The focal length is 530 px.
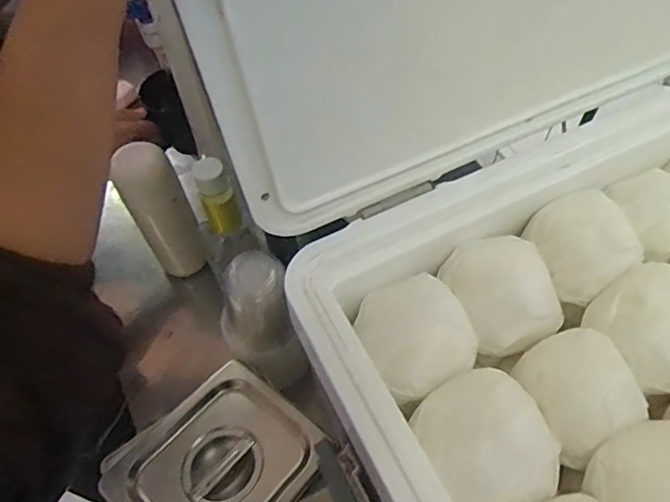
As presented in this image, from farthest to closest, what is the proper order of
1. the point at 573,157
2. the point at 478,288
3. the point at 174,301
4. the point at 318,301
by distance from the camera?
the point at 174,301
the point at 573,157
the point at 478,288
the point at 318,301

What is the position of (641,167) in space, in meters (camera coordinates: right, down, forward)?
(0.273, -0.074, 0.451)

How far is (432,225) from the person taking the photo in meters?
0.383

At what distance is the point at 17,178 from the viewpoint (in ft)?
0.862

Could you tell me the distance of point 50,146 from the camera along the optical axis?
262mm

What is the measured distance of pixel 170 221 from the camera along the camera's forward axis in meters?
0.646

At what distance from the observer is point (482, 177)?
0.396 m

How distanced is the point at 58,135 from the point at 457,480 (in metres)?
0.285

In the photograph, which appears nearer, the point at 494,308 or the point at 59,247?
the point at 59,247

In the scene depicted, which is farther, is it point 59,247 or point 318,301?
point 318,301

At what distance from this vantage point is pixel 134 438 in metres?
0.540

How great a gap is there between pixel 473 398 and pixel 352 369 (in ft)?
0.257

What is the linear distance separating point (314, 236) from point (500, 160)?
0.509 feet

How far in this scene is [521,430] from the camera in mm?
313

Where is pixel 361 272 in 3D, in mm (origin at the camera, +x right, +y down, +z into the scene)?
(19, 15, 369)

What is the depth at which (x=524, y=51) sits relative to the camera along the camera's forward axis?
1.383 feet

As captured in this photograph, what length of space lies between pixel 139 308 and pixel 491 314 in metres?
0.501

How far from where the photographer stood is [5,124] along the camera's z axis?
243 millimetres

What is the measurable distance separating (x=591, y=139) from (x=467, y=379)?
0.226 m

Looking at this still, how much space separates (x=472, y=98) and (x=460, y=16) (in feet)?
0.234

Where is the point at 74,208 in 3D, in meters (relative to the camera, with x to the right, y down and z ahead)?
(-0.138, -0.022, 0.293)

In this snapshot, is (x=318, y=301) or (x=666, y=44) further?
(x=666, y=44)

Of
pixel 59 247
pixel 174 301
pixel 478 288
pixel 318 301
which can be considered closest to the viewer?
pixel 59 247
